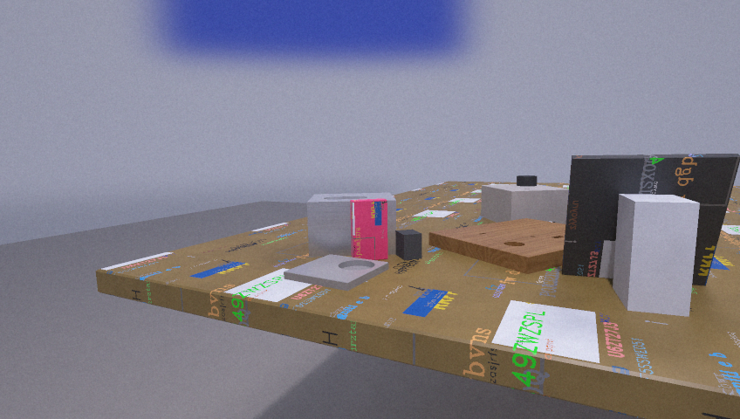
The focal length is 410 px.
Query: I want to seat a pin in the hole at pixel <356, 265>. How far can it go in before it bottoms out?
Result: about 7 mm
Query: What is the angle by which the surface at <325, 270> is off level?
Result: about 0°
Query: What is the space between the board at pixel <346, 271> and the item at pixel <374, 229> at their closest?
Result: about 8 mm
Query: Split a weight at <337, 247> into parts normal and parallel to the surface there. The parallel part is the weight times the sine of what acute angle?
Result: about 90°
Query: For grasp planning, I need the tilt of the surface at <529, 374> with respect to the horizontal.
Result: about 90°
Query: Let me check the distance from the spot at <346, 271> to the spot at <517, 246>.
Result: about 215 mm
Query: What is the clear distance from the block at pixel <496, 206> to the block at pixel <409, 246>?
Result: about 255 mm
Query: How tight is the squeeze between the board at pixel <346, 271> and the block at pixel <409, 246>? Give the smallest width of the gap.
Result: about 44 mm
